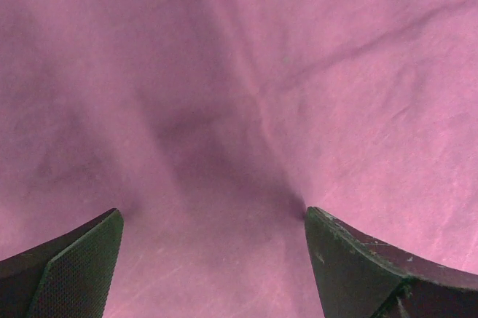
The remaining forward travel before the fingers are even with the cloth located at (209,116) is 0.033 meters.
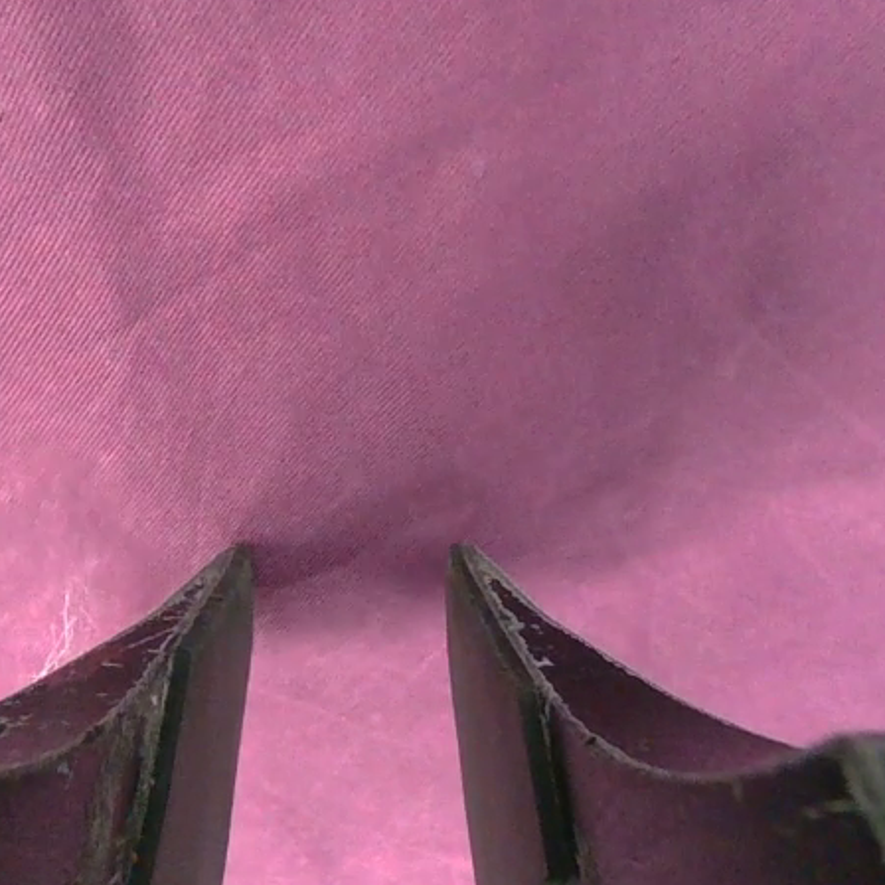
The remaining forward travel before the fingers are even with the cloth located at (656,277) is 0.018 meters.
